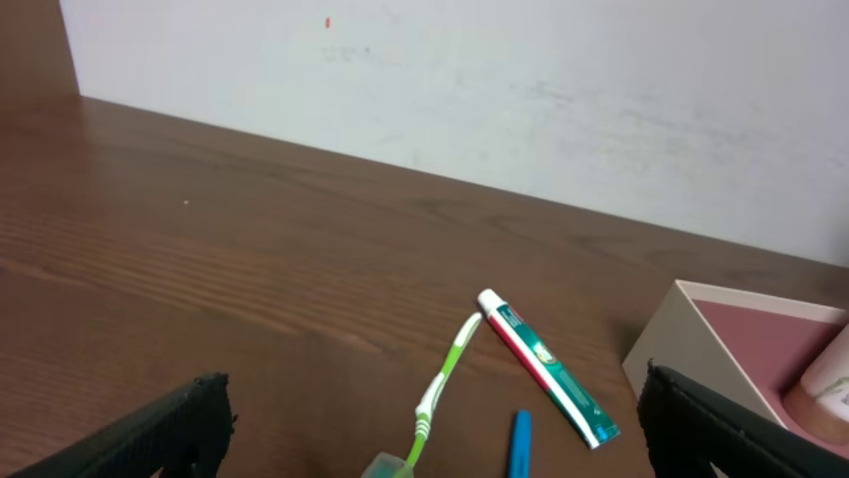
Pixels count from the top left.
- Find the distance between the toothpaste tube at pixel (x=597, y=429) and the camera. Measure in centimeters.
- ~28.9 cm
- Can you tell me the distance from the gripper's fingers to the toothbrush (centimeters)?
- ~19.7 cm
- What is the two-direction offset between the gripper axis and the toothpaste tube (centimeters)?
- 11.5 cm to the right, 17.0 cm down
